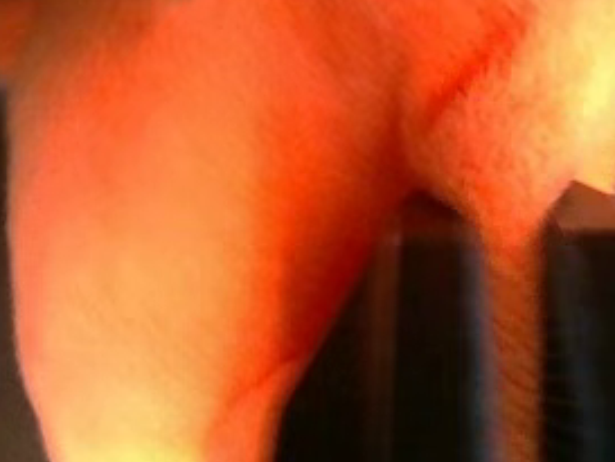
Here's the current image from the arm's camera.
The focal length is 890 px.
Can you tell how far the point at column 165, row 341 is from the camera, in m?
Measured from the camera, the point at column 165, row 341 is 0.112 metres away.
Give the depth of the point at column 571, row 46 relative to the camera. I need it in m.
The distance between the lens and the point at column 571, row 46 is 0.093 metres.
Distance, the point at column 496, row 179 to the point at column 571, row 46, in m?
The real-world distance between the point at column 496, row 179 and the point at column 571, row 46 is approximately 0.018 metres.
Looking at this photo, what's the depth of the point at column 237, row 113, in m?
The camera sees the point at column 237, row 113 at a depth of 0.109 metres.
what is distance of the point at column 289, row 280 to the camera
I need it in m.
Measured from the camera, the point at column 289, row 280 is 0.106 metres away.
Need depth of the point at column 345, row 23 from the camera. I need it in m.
The point at column 345, row 23 appears at a camera distance of 0.104 metres.
